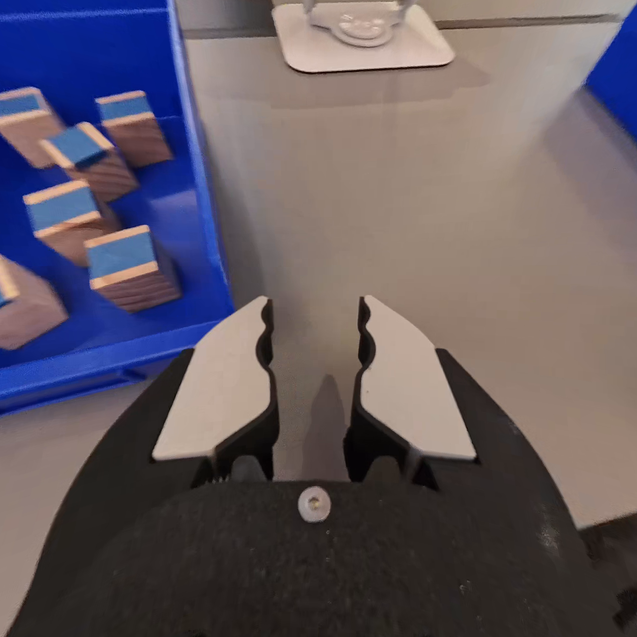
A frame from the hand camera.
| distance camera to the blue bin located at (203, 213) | 0.11 m. |
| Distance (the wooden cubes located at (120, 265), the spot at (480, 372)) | 0.26 m. |
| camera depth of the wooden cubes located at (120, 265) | 0.17 m. |
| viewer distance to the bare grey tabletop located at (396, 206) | 0.26 m. |
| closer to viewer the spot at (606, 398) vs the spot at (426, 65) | The spot at (606, 398). |
